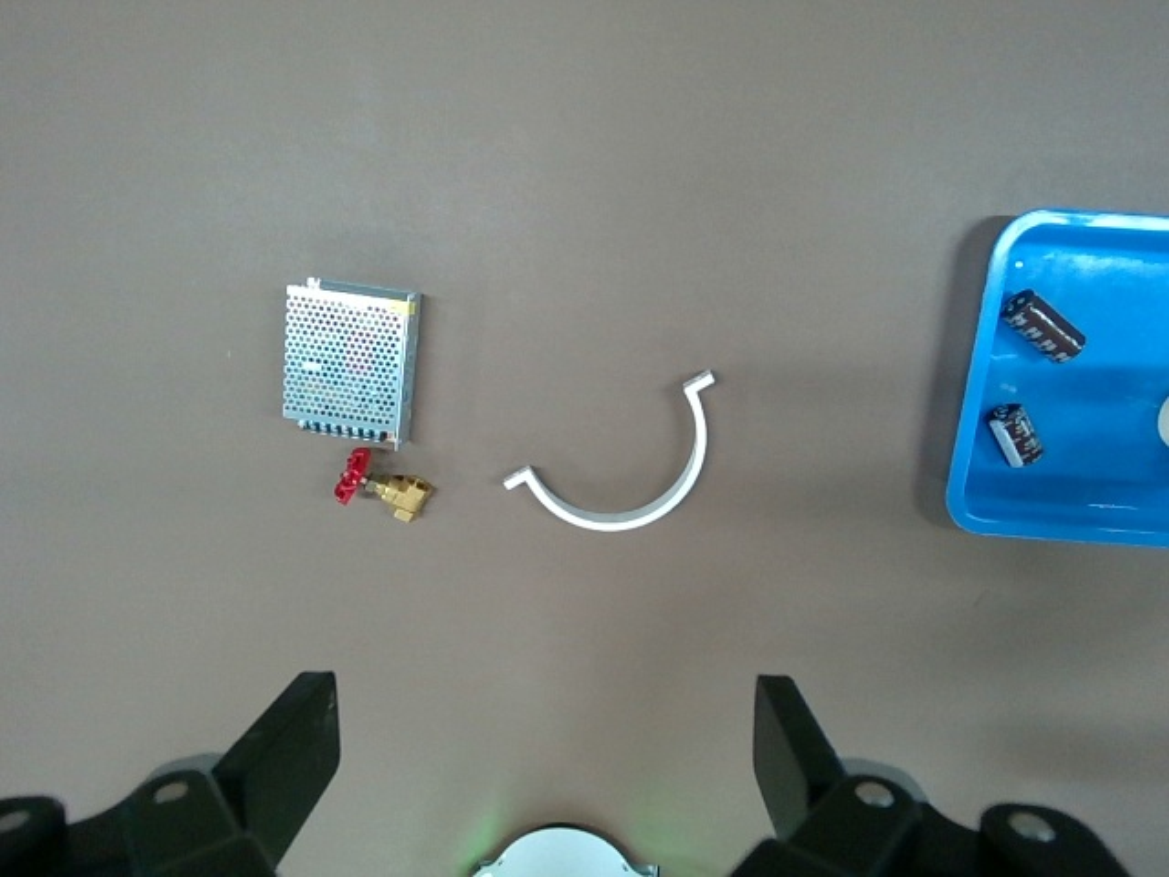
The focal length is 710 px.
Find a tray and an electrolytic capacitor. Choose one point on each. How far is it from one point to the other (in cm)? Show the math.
Tray: pixel (1098, 485), depth ≈ 61.0 cm
Electrolytic capacitor: pixel (1029, 315), depth ≈ 55.2 cm
Difference in the image plane ≈ 16.8 cm
Depth difference = 61.0 - 55.2 = 5.8 cm
Distance = √(difference in the image plane² + depth difference²) = √(16.8² + 5.8²) = 17.8 cm
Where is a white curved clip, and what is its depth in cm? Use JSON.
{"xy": [610, 521], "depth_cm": 61.7}
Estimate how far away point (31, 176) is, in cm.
58.3
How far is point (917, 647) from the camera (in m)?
0.66
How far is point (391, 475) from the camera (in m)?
0.63
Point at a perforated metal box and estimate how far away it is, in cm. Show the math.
Location: (351, 337)
Edge pixels: (341, 436), (355, 285)
Size in pixels = √((355 - 341)² + (436 - 285)²) = 152 px
Real size ≈ 12.5 cm
Depth = focal length × real size / size in pixels = 710 × 12.5 / 152 = 58.4 cm
